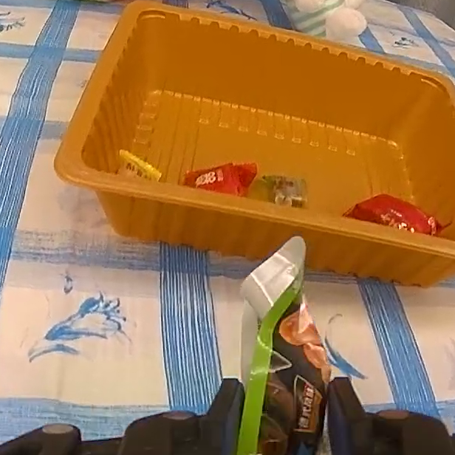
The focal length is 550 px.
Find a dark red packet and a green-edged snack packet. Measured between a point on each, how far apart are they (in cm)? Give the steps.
Dark red packet: pixel (379, 204), depth ~ 36.4 cm
Green-edged snack packet: pixel (285, 361), depth ~ 15.0 cm
Gap across the image ~ 8.8 cm
Depth gap = 36.4 - 15.0 = 21.4 cm
Total distance = sqrt(gap across the image**2 + depth gap**2) = sqrt(8.8**2 + 21.4**2) = 23.1 cm
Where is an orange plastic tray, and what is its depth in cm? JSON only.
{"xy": [186, 91], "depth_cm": 42.2}
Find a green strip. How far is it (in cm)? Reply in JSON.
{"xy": [256, 388], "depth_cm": 14.5}
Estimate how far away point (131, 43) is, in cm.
35.2
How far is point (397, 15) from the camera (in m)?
0.750
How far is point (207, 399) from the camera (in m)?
0.262
